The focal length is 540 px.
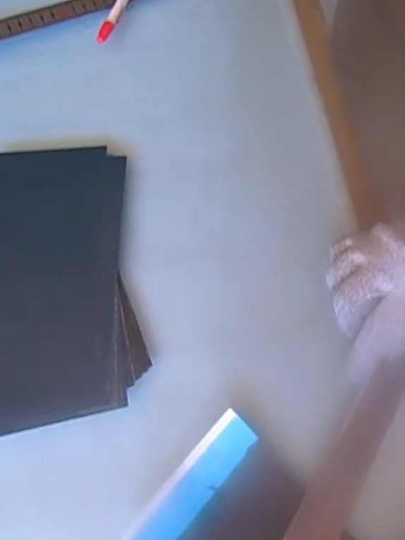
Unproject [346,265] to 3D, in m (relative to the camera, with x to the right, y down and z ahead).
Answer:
(0.097, -0.007, 0.354)

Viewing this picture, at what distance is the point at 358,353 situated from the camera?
0.352m

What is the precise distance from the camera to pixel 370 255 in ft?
1.129

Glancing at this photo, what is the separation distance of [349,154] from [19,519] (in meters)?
0.373

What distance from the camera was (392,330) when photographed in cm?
33.1

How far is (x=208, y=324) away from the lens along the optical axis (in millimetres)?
401

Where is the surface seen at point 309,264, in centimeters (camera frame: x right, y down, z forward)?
(8.2, -0.9, 40.5)

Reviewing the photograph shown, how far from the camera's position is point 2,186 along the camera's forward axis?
43.6 centimetres

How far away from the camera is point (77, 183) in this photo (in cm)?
42.8

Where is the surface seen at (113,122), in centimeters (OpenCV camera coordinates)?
(-7.5, -13.0, 45.6)

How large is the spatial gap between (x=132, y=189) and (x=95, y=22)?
18.1cm

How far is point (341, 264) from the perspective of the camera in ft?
1.168

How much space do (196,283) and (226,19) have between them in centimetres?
27.5

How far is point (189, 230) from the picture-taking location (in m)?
0.423

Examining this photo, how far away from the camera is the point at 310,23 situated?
0.493 meters
